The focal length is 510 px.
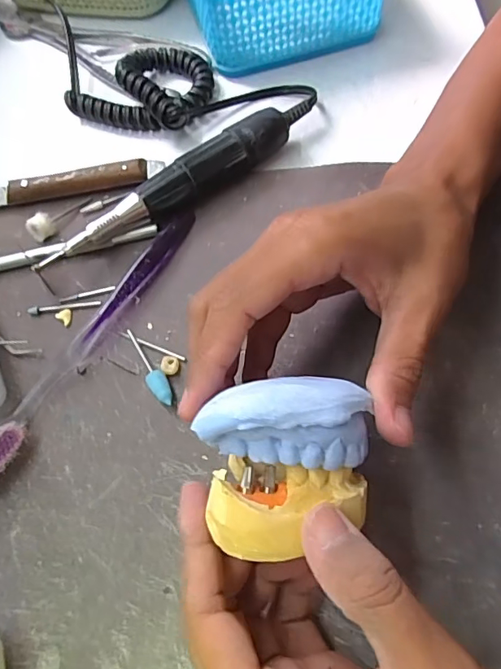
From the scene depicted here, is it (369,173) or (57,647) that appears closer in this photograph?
(57,647)

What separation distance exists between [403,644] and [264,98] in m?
0.335

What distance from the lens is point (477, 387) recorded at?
0.815 feet

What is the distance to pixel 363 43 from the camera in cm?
37.4

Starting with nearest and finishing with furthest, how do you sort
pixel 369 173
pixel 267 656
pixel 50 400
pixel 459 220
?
pixel 267 656, pixel 459 220, pixel 50 400, pixel 369 173

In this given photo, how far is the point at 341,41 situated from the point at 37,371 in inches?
12.20

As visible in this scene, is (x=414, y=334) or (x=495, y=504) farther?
(x=495, y=504)

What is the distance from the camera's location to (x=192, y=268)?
29.7cm

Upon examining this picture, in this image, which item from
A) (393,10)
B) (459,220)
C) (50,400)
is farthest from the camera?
(393,10)

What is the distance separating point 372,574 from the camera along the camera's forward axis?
0.146 m

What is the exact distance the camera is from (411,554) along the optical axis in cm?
21.6

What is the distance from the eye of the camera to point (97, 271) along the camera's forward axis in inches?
11.88

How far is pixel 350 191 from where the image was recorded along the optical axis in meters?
0.312

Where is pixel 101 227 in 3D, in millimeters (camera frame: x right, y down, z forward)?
(-86, -61, 291)

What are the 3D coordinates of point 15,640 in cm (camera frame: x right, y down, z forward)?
(-10.0, 13.0, 21.6)

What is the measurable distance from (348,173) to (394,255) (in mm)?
135

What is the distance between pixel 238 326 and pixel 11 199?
0.221m

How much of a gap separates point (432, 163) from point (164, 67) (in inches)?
9.15

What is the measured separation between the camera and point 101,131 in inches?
14.23

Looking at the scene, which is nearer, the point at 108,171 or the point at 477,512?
the point at 477,512

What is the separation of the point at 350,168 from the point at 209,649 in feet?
0.872

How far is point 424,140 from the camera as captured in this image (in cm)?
26.9

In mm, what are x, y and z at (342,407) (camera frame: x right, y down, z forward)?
(31, 25, 171)
